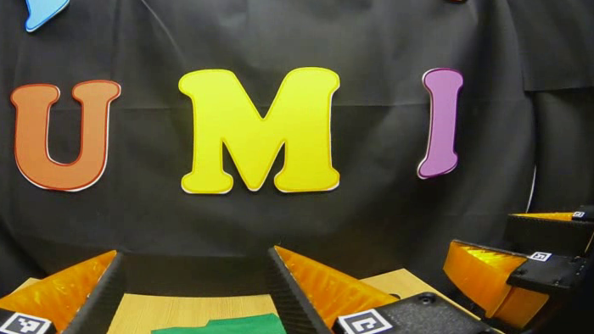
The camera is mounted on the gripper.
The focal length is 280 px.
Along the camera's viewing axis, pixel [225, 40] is 496 millimeters out.
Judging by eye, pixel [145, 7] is 435 millimeters from the camera.
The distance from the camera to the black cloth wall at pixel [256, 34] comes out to 514 millimeters.
